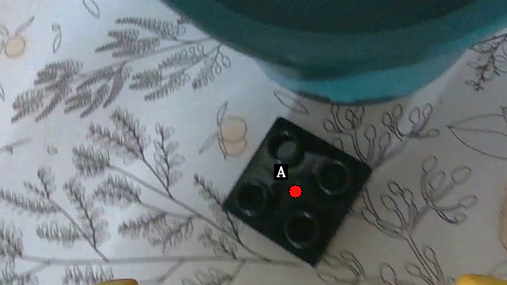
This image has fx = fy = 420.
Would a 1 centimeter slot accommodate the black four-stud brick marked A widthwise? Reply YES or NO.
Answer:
NO.
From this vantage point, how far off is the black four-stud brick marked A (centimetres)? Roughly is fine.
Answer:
12
